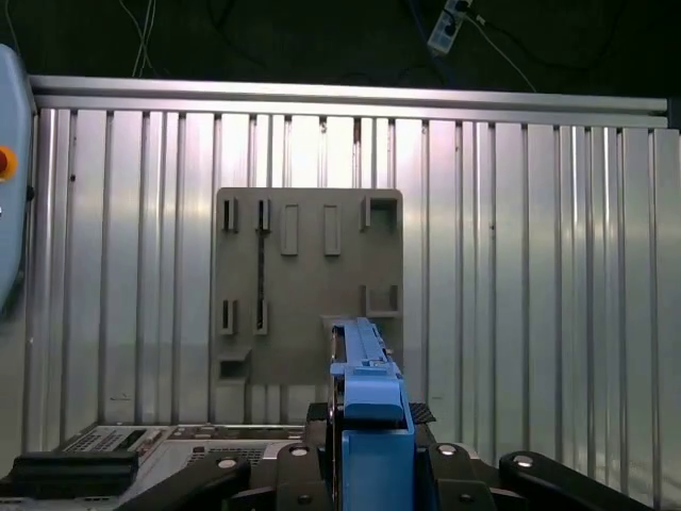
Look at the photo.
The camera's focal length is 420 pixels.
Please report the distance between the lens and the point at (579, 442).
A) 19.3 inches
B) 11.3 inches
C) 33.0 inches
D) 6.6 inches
A
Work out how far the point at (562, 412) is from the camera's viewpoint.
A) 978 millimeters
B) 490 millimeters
B
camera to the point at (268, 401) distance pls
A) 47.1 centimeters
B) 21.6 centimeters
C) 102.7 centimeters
A
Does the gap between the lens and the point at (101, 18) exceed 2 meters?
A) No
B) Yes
A
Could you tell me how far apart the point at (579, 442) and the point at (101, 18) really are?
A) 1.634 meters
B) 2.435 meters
A
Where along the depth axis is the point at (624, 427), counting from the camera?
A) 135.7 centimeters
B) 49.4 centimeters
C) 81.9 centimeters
B
